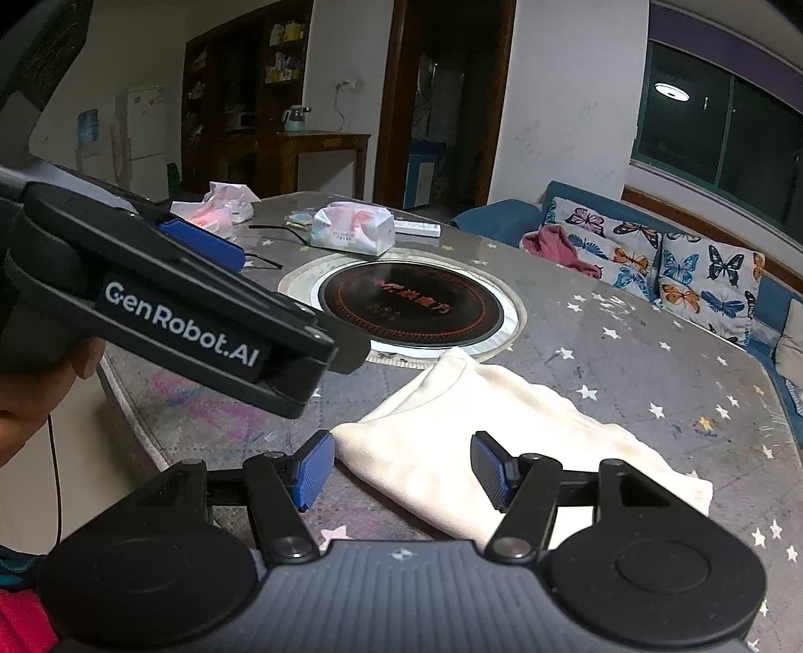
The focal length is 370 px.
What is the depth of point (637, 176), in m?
1.859
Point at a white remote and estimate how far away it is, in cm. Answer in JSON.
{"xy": [408, 227], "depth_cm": 68.1}
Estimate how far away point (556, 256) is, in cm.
146.6
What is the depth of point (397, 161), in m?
2.509
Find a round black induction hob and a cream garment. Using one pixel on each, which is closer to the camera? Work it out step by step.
Round black induction hob: at (414, 305), depth ≈ 46.0 cm
Cream garment: at (408, 447), depth ≈ 23.7 cm
Compare the depths: 23.7 < 46.0
Closer to the camera: cream garment
